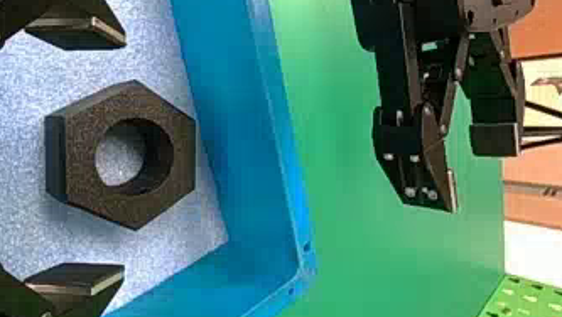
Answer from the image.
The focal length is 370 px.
Operator: The spot at pixel (483, 309) — depth? Report lengths in cm. Round it.
Robot: 84 centimetres
Operator: Of the spot at pixel (365, 137) and the spot at pixel (459, 132), which is a longer way from the camera?
Robot: the spot at pixel (459, 132)
Operator: distance from the spot at pixel (483, 309) to the spot at pixel (459, 132)? Report lengths in cm. Round it.
Robot: 45 centimetres
Operator: Which is more close to camera, the spot at pixel (517, 263) or the spot at pixel (348, 312)?
Robot: the spot at pixel (348, 312)
Operator: Pick the farther one: the spot at pixel (350, 282) or the spot at pixel (424, 221).
Robot: the spot at pixel (424, 221)
Operator: Judging from the image, how far is the spot at pixel (424, 221) from the spot at pixel (350, 282)? Report lengths in cm. Round it.
Robot: 20 centimetres
